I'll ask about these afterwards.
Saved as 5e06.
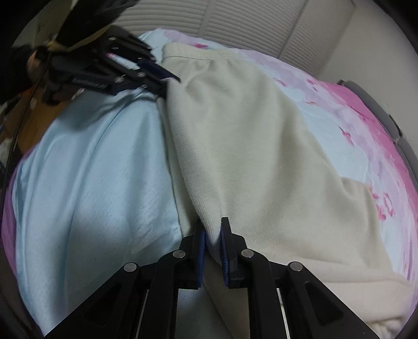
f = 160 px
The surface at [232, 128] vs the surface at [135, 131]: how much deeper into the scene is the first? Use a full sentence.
The depth gap between the surface at [135, 131] and the farther surface at [232, 128] is 26 mm.
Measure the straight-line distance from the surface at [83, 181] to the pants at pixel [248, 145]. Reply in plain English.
Straight-line distance, the surface at [83, 181] to the pants at pixel [248, 145]: 159 mm.
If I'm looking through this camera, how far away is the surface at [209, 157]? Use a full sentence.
Along the camera's viewing axis, the surface at [209, 157] is 140 mm out.
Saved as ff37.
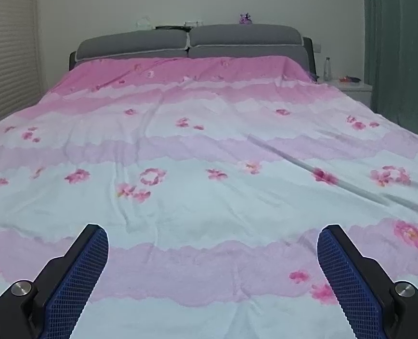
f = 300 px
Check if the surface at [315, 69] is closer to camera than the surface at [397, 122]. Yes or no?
No.
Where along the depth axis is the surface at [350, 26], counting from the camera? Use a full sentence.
The estimated depth of the surface at [350, 26] from the camera is 2165 mm.
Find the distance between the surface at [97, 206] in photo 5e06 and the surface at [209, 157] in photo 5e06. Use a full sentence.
The distance of the surface at [97, 206] in photo 5e06 from the surface at [209, 157] in photo 5e06 is about 104 mm.
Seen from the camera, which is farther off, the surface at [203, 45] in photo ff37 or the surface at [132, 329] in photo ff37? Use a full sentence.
Between the surface at [132, 329] in photo ff37 and the surface at [203, 45] in photo ff37, the one that lies farther from the camera is the surface at [203, 45] in photo ff37.
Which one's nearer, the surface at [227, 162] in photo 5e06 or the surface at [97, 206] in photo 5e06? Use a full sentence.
Measured from the camera, the closer of the surface at [227, 162] in photo 5e06 and the surface at [97, 206] in photo 5e06 is the surface at [97, 206] in photo 5e06.
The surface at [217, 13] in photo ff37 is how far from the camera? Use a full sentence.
Along the camera's viewing axis, the surface at [217, 13] in photo ff37 is 2186 mm out.
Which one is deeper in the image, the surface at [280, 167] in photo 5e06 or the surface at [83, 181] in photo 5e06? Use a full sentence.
Of the surface at [83, 181] in photo 5e06 and the surface at [280, 167] in photo 5e06, the one farther from the camera is the surface at [280, 167] in photo 5e06.
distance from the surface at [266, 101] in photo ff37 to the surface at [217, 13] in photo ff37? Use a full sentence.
As the crow flies, the surface at [266, 101] in photo ff37 to the surface at [217, 13] in photo ff37 is 1488 mm.
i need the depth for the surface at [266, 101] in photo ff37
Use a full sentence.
The camera is separated from the surface at [266, 101] in photo ff37 by 1102 mm.
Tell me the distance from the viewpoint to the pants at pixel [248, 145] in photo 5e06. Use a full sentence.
The z-distance from the camera to the pants at pixel [248, 145] in photo 5e06 is 157 mm.
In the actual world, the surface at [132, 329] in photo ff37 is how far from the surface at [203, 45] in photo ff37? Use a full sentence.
The vector from the surface at [132, 329] in photo ff37 to the surface at [203, 45] in photo ff37 has a length of 2046 mm.
